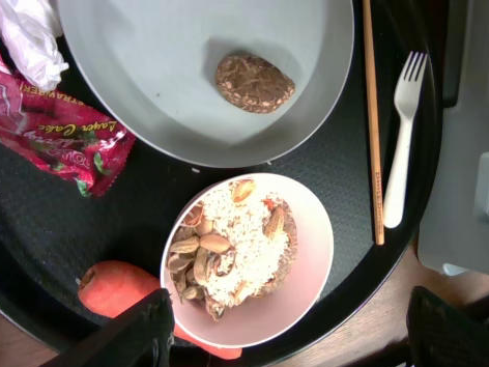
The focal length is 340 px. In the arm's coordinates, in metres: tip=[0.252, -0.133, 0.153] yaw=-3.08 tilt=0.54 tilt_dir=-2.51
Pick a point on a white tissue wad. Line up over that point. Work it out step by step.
White tissue wad: at (26, 17)
Going straight down, the gripper lands at: (188, 196)
Error right in the image ~ -0.076 m
Error up in the image ~ 0.100 m
Image right, in the arm's axes = (cos(yaw), sin(yaw)) = (cos(-3.08), sin(-3.08)) = (-0.998, -0.062)
Image up, in the arm's axes = (-sin(yaw), cos(yaw)) = (0.062, -0.998)
Move = error right * image right + error up * image up = -0.076 * (-0.998, -0.062) + 0.100 * (0.062, -0.998) = (0.082, -0.095) m
Target = tip + move = (0.252, -0.133) + (0.082, -0.095) = (0.334, -0.228) m
Length of the move = sqrt(0.082**2 + (-0.095)**2) = 0.125 m
Lined up to begin with (within 0.02 m)? 0.125 >= 0.02, so no
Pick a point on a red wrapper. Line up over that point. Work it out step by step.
Red wrapper: at (72, 140)
Going straight down, the gripper lands at: (188, 196)
Error right in the image ~ -0.065 m
Error up in the image ~ 0.041 m
Image right, in the arm's axes = (cos(yaw), sin(yaw)) = (cos(-3.08), sin(-3.08)) = (-0.998, -0.062)
Image up, in the arm's axes = (-sin(yaw), cos(yaw)) = (0.062, -0.998)
Move = error right * image right + error up * image up = -0.065 * (-0.998, -0.062) + 0.041 * (0.062, -0.998) = (0.067, -0.037) m
Target = tip + move = (0.252, -0.133) + (0.067, -0.037) = (0.319, -0.170) m
Length of the move = sqrt(0.067**2 + (-0.037)**2) = 0.077 m
Lined up to begin with (within 0.02 m)? 0.077 >= 0.02, so no
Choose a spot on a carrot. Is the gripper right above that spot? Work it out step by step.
Carrot: at (116, 284)
Going straight down, the gripper lands at: (188, 196)
Error right in the image ~ -0.049 m
Error up in the image ~ -0.043 m
Image right, in the arm's axes = (cos(yaw), sin(yaw)) = (cos(-3.08), sin(-3.08)) = (-0.998, -0.062)
Image up, in the arm's axes = (-sin(yaw), cos(yaw)) = (0.062, -0.998)
Move = error right * image right + error up * image up = -0.049 * (-0.998, -0.062) + (-0.043) * (0.062, -0.998) = (0.046, 0.046) m
Target = tip + move = (0.252, -0.133) + (0.046, 0.046) = (0.298, -0.087) m
Length of the move = sqrt(0.046**2 + 0.046**2) = 0.065 m
Lined up (within 0.02 m)? 0.065 >= 0.02, so no
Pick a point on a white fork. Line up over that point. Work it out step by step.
White fork: at (408, 87)
Going straight down, the gripper lands at: (188, 196)
Error right in the image ~ 0.196 m
Error up in the image ~ 0.084 m
Image right, in the arm's axes = (cos(yaw), sin(yaw)) = (cos(-3.08), sin(-3.08)) = (-0.998, -0.062)
Image up, in the arm's axes = (-sin(yaw), cos(yaw)) = (0.062, -0.998)
Move = error right * image right + error up * image up = 0.196 * (-0.998, -0.062) + 0.084 * (0.062, -0.998) = (-0.190, -0.096) m
Target = tip + move = (0.252, -0.133) + (-0.190, -0.096) = (0.062, -0.229) m
Length of the move = sqrt((-0.190)**2 + (-0.096)**2) = 0.213 m
Lined up to begin with (within 0.02 m)? 0.213 >= 0.02, so no
